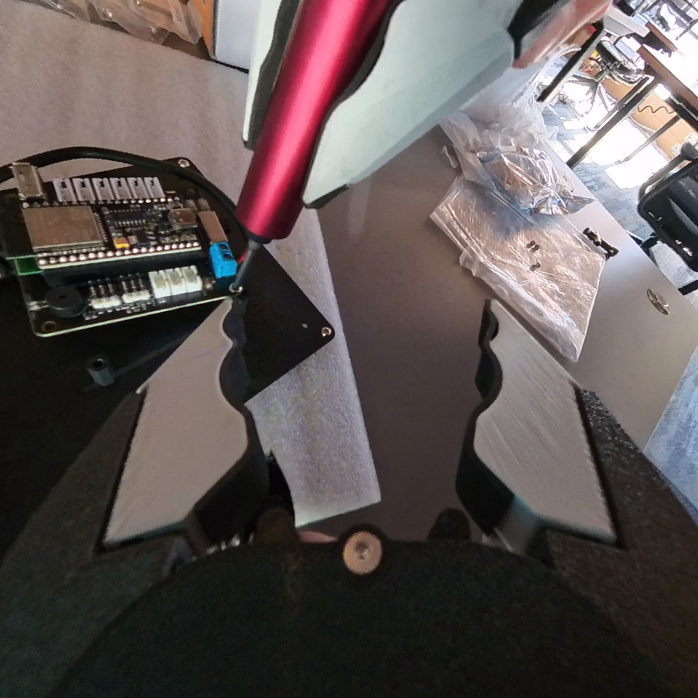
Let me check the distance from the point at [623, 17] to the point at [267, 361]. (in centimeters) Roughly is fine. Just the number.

272

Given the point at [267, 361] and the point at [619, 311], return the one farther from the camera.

point at [619, 311]

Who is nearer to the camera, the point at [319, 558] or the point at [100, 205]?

point at [319, 558]

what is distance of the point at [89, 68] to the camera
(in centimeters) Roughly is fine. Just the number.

20

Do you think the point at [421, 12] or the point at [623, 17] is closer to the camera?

point at [421, 12]

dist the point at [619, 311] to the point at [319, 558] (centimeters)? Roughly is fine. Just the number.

41

